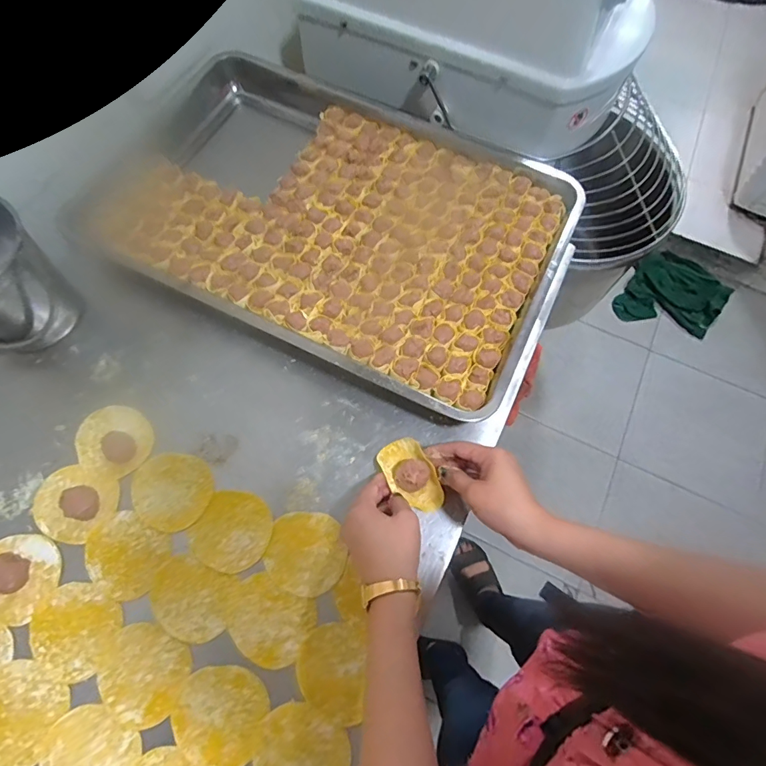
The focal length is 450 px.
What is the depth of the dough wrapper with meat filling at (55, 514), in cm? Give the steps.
Edge pixels: (31, 505), (118, 505)
True size ~ 9.1 cm
Apparent size = 118 - 31 = 87 px
Depth = focal length * true size / apparent size = 450 * 9.1 / 87 = 47.1 cm
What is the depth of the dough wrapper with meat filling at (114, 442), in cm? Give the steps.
Edge pixels: (74, 442), (154, 442)
True size ~ 9.1 cm
Apparent size = 154 - 74 = 80 px
Depth = focal length * true size / apparent size = 450 * 9.1 / 80 = 51.2 cm
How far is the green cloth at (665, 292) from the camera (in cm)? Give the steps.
Edge pixels: (634, 266), (715, 320)
True size ~ 33.4 cm
Apparent size = sqrt((715 - 634)**2 + (320 - 266)**2) = 97 px
Depth = focal length * true size / apparent size = 450 * 33.4 / 97 = 154.9 cm
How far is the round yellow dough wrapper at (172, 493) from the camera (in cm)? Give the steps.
Edge pixels: (131, 490), (214, 490)
True size ~ 9.1 cm
Apparent size = 214 - 131 = 83 px
Depth = focal length * true size / apparent size = 450 * 9.1 / 83 = 49.3 cm
